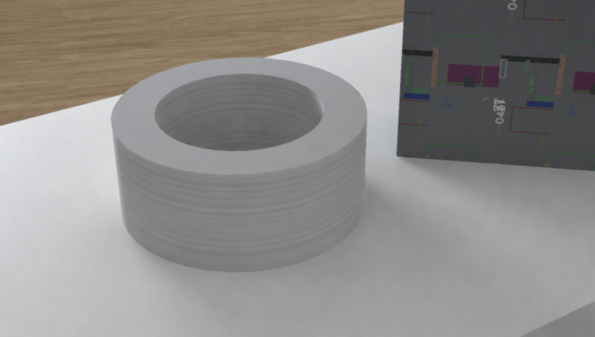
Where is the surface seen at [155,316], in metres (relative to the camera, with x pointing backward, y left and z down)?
(-0.391, 0.056, 0.059)

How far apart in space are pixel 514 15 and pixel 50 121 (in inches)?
9.97

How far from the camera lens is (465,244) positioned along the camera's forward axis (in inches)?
17.03

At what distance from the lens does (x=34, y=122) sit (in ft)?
1.754

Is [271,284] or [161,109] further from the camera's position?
[161,109]

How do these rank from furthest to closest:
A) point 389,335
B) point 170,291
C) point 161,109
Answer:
point 161,109, point 170,291, point 389,335

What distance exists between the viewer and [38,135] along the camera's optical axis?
0.522 metres

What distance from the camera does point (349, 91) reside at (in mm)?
456

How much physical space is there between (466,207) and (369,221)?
0.047 m

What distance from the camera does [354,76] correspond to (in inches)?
22.92

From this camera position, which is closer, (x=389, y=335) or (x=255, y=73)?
(x=389, y=335)

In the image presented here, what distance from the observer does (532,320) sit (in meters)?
0.387

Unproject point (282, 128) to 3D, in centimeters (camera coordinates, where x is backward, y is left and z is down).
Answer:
(-48.3, 0.7, -2.0)

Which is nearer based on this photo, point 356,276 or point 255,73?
point 356,276

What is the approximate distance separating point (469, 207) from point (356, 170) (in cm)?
6.5

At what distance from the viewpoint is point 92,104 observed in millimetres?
552

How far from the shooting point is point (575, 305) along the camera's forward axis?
1.297 feet

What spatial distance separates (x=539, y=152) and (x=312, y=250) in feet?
0.447

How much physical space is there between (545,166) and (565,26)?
74 mm

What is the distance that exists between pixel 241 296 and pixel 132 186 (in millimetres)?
68

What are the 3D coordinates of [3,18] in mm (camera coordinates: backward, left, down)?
(-3480, 1040, -530)

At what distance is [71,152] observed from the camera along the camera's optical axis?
1.661 feet

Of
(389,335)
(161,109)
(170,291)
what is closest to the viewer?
(389,335)
